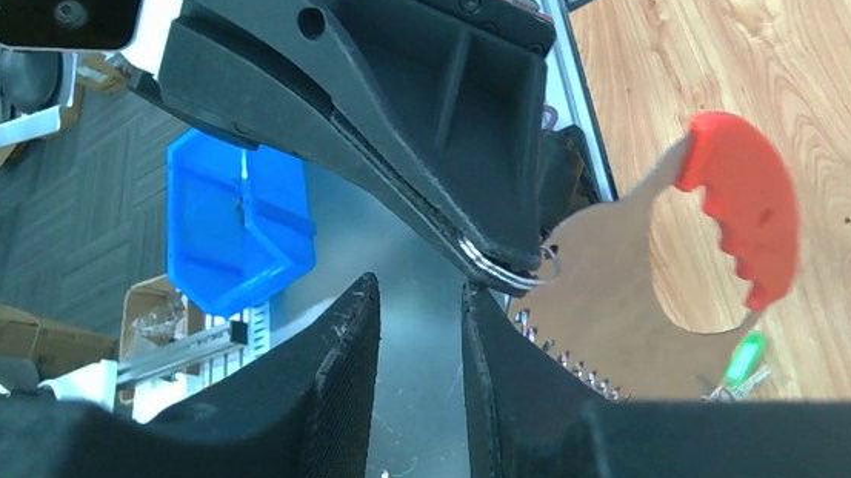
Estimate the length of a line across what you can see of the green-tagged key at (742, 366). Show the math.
Actual size ≈ 4.7 cm
Edge pixels: (732, 386), (759, 333)
Size in the image = √((759 - 732)² + (386 - 333)²) = 59 px
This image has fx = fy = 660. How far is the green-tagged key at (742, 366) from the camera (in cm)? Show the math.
Depth = focal length × actual size / size in the image = 660 × 4.7 / 59 = 52.6 cm
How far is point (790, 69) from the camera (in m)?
0.57
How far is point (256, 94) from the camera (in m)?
0.18
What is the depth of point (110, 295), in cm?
266.7
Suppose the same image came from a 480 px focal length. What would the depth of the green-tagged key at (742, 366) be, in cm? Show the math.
Depth = focal length × actual size / size in the image = 480 × 4.7 / 59 = 38.2 cm
